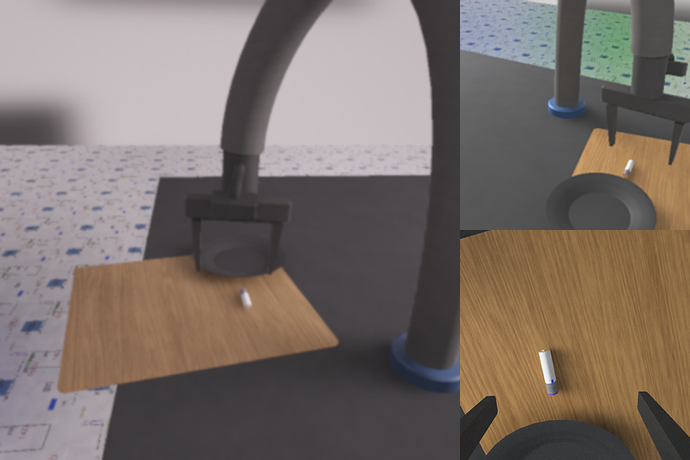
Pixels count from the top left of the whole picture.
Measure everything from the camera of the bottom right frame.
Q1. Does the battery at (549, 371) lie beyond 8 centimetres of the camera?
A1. yes

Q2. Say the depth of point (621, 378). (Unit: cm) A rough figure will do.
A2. around 19 centimetres

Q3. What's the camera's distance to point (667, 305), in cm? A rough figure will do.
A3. around 17 centimetres

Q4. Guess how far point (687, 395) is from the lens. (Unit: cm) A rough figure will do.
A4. around 20 centimetres

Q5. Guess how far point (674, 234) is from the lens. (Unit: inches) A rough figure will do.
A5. around 6 inches

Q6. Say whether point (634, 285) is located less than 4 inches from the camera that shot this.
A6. no

